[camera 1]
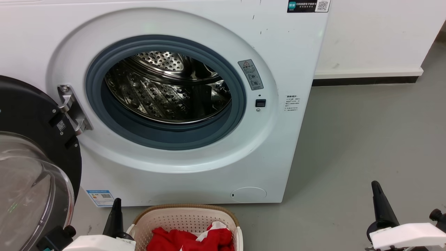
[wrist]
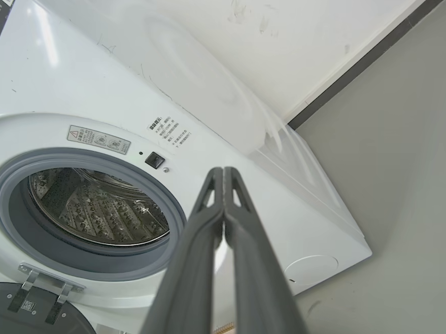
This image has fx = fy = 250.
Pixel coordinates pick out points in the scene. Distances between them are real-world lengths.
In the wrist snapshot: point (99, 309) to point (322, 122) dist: 89 centimetres.
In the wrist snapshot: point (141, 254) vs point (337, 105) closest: Point (141, 254).
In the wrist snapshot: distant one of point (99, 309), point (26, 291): Point (99, 309).
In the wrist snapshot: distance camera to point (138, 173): 39 centimetres.
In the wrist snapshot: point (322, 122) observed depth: 91 centimetres.
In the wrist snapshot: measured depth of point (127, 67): 28 centimetres.
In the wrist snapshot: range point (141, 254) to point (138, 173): 29 centimetres.
